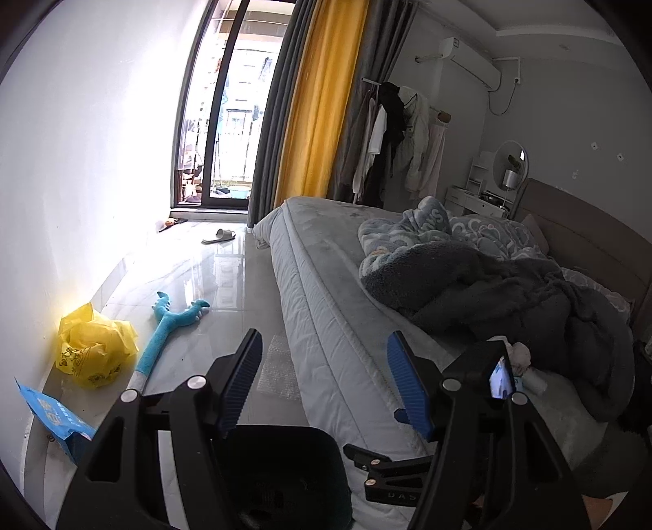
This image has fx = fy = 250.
The image puts pixel column 382, row 328 at a depth of 427 mm.
Checking the bubble-wrap sheet at column 277, row 367 against the bed at column 326, row 294, the one with less depth is the bed.
Of the slipper at column 220, row 235 and the blue plush toy at column 163, row 330, the one with the larger depth is the slipper.
In camera coordinates, pixel column 376, row 215 has a depth of 1181 mm.
When pixel column 487, row 321 and pixel column 288, row 59 are compared by distance to the camera, the closer is pixel column 487, row 321.
Pixel column 518, row 149 has a depth from the camera of 1708 mm.
Along the camera's viewing axis, pixel column 312, row 250 is 701 mm out.
